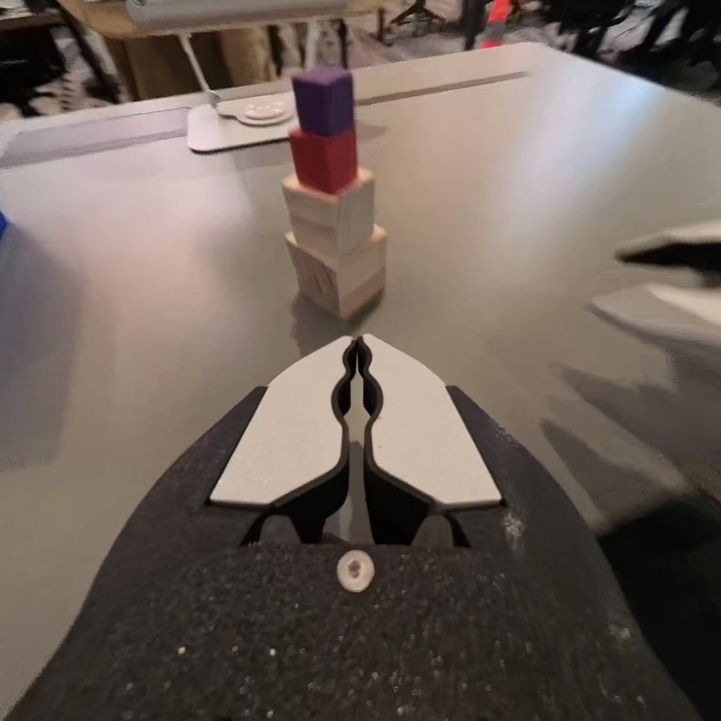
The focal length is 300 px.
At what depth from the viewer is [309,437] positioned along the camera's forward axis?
78 mm

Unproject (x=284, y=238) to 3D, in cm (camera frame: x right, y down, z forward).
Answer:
(-7.4, -11.8, 29.1)

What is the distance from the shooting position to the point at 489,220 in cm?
29.5

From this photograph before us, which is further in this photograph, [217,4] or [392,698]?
[217,4]

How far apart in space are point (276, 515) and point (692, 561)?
0.197m

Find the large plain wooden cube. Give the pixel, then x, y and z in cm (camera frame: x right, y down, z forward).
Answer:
(338, 278), at (-1.4, -5.3, 19.5)

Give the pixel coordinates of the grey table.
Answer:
(507,202)

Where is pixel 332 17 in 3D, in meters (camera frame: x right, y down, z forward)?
(-0.030, -0.366, 0.324)

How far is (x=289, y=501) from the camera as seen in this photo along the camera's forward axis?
63 millimetres

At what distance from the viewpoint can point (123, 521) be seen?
16.1 centimetres

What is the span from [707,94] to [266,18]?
145.50 inches

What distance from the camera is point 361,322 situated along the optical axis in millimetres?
230

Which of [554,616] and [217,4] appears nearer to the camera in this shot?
[554,616]

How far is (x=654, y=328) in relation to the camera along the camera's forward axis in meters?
0.123

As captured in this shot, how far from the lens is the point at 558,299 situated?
235mm

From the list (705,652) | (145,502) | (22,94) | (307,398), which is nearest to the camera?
(145,502)

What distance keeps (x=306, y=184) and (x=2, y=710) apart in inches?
10.67

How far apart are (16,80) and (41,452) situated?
9.486 feet

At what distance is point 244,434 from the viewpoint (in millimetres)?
78
